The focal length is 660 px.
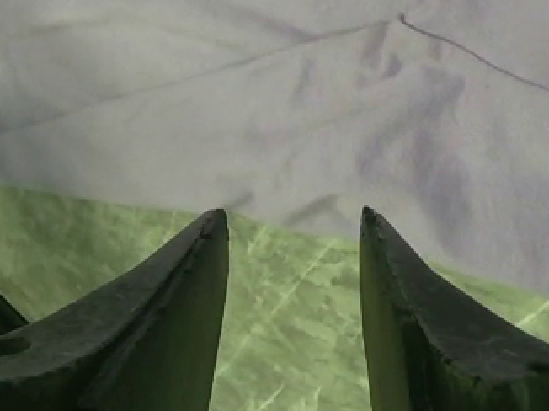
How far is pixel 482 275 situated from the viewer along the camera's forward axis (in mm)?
243

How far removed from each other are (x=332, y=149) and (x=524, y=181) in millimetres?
81

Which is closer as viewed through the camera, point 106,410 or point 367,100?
point 106,410

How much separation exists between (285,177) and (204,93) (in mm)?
58

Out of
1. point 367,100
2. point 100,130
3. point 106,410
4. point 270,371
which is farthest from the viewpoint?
point 100,130

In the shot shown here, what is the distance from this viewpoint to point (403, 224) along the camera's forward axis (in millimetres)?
251

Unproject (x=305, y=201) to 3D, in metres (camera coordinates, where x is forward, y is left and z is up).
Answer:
(0.289, -0.014, 0.002)

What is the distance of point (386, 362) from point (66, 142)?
0.36m

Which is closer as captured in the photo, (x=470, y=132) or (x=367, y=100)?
(x=470, y=132)

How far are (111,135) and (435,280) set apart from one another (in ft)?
0.99

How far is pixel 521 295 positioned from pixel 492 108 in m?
0.07

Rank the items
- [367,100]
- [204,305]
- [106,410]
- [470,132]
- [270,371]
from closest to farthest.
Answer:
1. [106,410]
2. [204,305]
3. [470,132]
4. [367,100]
5. [270,371]

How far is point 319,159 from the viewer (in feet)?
0.91

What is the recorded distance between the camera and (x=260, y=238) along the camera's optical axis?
1.053 ft

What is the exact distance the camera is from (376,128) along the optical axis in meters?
0.25

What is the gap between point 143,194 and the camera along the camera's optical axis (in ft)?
1.23

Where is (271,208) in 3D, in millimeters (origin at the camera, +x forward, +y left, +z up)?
(306, 1, -1)

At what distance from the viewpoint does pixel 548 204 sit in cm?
21.4

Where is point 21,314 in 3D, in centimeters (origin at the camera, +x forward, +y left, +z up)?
(55.5, 20.3, -8.6)

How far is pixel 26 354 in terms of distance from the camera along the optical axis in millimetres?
75

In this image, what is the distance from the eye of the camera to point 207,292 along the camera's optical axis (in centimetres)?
12.8

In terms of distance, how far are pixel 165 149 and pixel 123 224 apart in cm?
7.7
